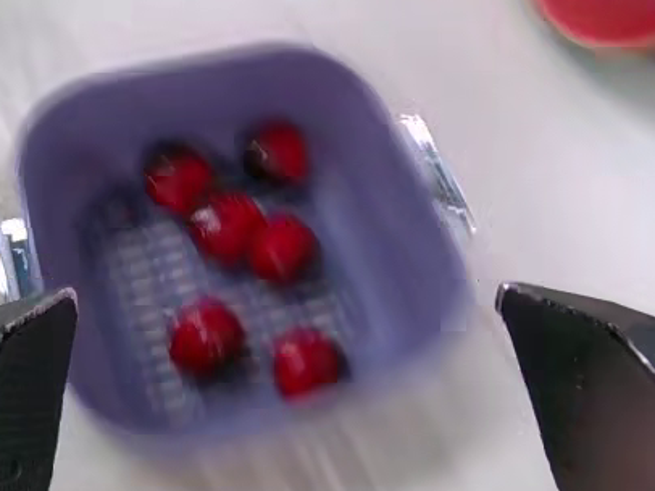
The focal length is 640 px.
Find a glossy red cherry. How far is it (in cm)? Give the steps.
Location: (207, 335)
Edge pixels: (169, 355), (238, 320)
Span in pixels = sqrt((238 - 169)^2 + (355 - 320)^2) = 77 px
Physical span: about 3.1 cm
Distance from the camera = focal length * physical span / span in pixels = 640 * 3.1 / 77 = 25.8 cm
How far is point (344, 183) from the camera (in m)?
0.290
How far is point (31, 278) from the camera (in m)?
0.233
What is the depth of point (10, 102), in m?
0.296
